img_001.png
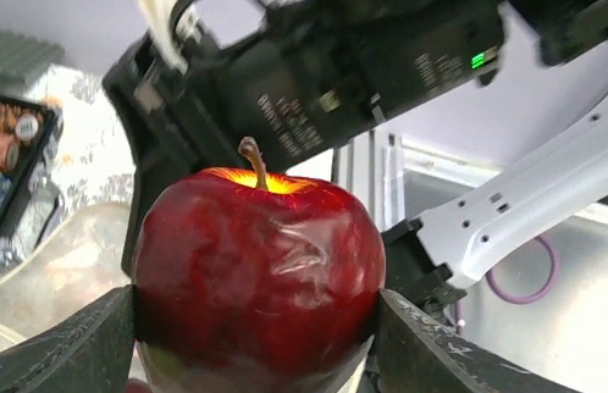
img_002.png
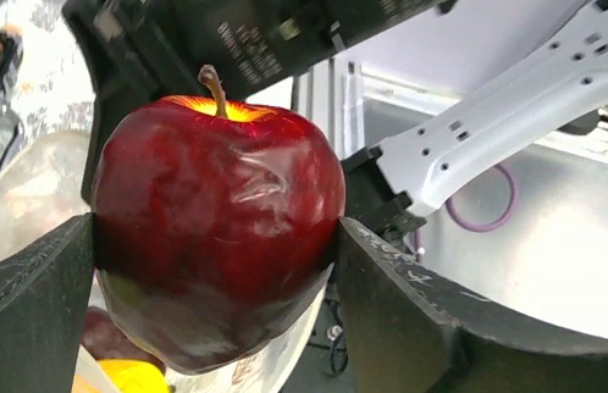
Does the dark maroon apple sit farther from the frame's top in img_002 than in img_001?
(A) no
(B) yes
(A) no

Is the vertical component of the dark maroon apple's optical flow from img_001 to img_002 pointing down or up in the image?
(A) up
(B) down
(A) up

